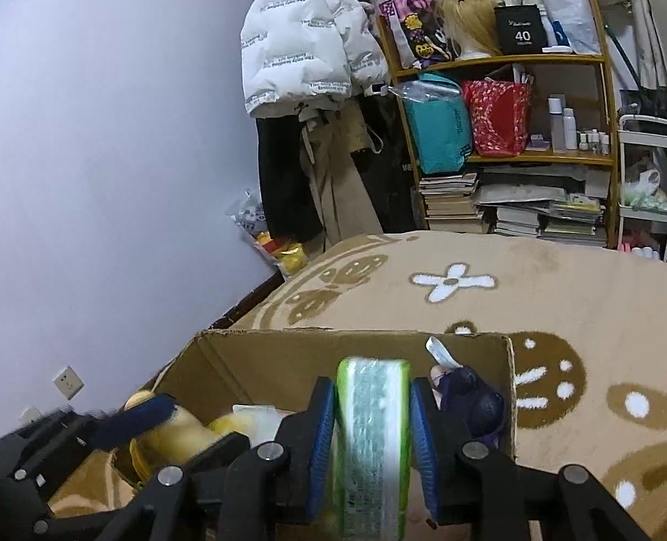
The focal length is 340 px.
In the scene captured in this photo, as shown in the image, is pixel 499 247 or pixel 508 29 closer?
pixel 499 247

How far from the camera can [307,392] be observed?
0.887 ft

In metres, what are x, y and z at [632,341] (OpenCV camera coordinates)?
(0.298, 0.065, 0.233)

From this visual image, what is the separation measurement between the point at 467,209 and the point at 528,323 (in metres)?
0.833

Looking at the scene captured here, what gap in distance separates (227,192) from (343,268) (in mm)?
841

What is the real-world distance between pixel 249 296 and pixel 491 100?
3.806 ft

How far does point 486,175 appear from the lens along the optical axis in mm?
1027

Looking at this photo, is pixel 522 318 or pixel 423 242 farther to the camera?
pixel 423 242

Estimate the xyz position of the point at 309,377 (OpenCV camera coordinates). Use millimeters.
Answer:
(-20, 84, 255)

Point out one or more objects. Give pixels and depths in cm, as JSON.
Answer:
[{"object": "blanket", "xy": [644, 375], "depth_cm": 19.6}]

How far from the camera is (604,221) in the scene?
0.835 m

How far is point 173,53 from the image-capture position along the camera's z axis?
0.955 metres

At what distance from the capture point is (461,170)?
103.4cm

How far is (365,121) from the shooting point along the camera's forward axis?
1.142 metres

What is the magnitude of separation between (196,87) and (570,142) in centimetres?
131.7

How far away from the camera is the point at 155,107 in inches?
38.02

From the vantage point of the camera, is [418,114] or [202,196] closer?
[418,114]

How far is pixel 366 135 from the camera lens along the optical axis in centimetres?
113.5
